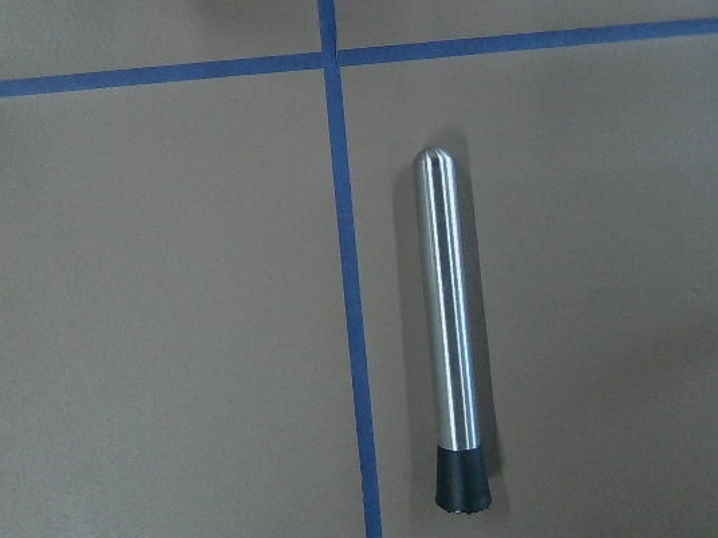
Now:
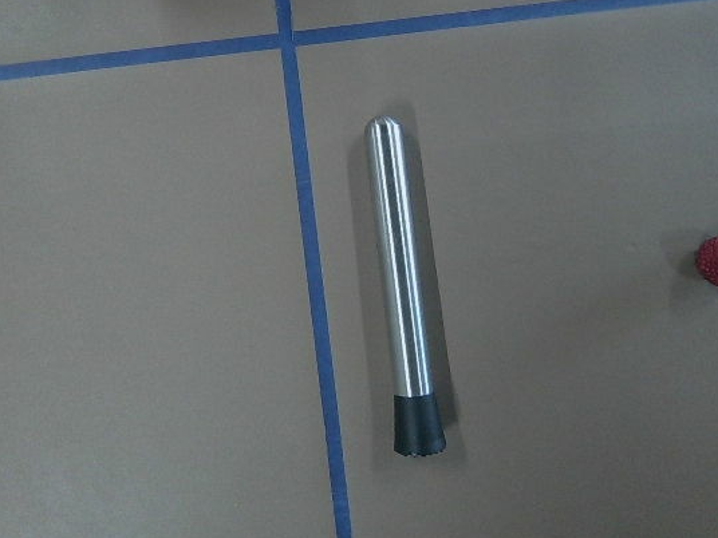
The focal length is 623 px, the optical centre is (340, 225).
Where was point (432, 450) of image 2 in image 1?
[477, 507]
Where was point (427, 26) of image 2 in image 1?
[484, 48]
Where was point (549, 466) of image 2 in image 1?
[597, 521]
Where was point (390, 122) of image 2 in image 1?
[442, 155]
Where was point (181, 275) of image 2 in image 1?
[211, 311]
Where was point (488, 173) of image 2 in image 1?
[543, 210]
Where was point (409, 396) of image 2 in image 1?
[454, 450]
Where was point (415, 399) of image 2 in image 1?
[461, 453]
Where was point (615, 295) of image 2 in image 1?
[674, 343]
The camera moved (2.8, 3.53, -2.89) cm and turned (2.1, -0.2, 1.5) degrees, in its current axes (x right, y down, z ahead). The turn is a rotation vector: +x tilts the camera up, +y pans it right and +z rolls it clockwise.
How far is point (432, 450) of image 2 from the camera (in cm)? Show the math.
Match in image 1: (477, 507)
Lens distortion: small
Without the rotation = (477, 507) rotated by (-2.1, 0.2, -1.5) degrees = (489, 531)
Parallax in y = 531 - 450 = 81 px
Pixels from centre = 531 - 225 = 306 px
Depth = (focal length * move down - pixels from centre * move ahead) / parallax = (623 * 3.53 - 306 * (-2.89)) / 81 = (2199.19 - (-884.34)) / 81 = 3083.53 / 81 = 38.1 cm
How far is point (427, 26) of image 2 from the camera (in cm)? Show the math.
Match in image 1: (484, 48)
Lens distortion: small
Without the rotation = (484, 48) rotated by (-2.1, 0.2, -1.5) degrees = (481, 69)
Parallax in x = 481 - 427 = 54 px
Pixels from centre = 481 - 340 = 141 px
Depth = (focal length * move right - pixels from centre * move ahead) / parallax = (623 * 2.8 - 141 * (-2.89)) / 54 = (1744.4 - (-407.49)) / 54 = 2151.89 / 54 = 39.8 cm
